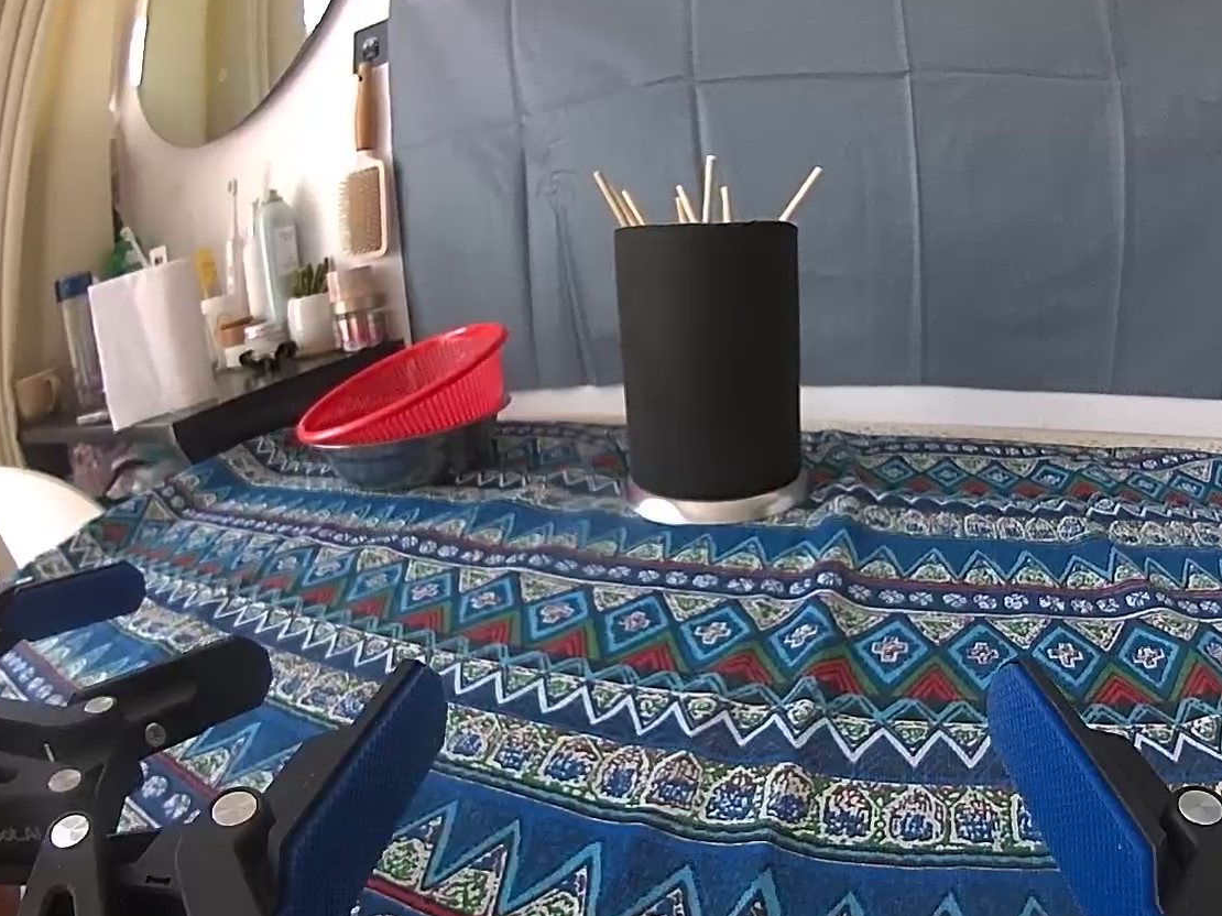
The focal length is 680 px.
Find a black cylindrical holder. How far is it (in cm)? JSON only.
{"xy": [707, 296], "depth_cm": 34.7}
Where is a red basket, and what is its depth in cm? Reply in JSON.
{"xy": [437, 385], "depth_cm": 41.0}
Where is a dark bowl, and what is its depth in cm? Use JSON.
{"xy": [425, 460], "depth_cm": 44.3}
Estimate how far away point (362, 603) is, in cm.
29.7
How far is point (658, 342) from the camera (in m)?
0.362
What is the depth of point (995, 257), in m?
0.565
